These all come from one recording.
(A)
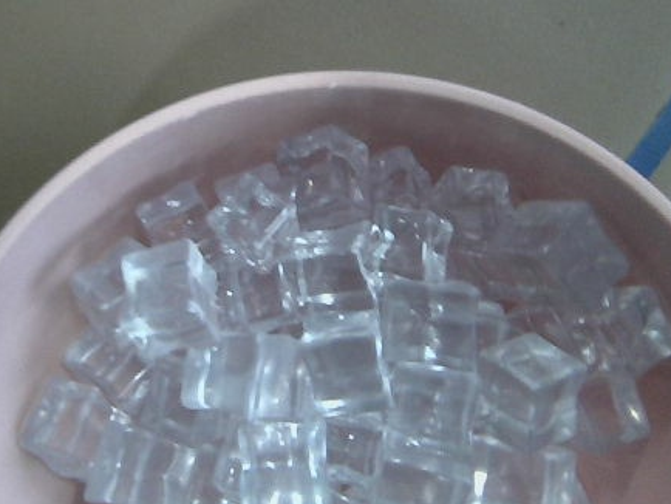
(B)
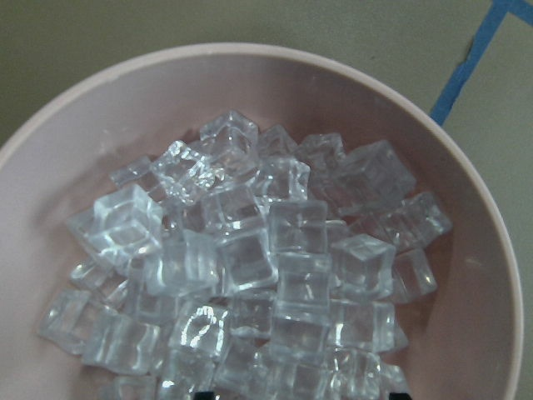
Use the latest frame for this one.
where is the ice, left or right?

left

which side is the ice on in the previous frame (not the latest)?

left

